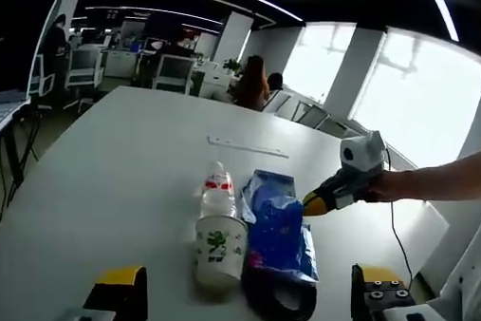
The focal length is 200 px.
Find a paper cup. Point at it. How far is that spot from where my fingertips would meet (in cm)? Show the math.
Where the fingertips would meet: pixel (244, 257), depth: about 12.4 cm
Paper cup: pixel (221, 235), depth: about 23.7 cm
Forward = object depth - fingertip depth = 23.7 - 12.4 = 11.3 cm
Right of the fingertips: about -3.1 cm
Down from the fingertips: about 1.6 cm
Distance = sqrt(forward^2 + right^2 + down^2) = sqrt(11.3^2 + (-3.1)^2 + 1.6^2) = 11.8 cm
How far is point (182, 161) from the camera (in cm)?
44.8
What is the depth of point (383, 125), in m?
2.22
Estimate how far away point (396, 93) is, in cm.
199.5
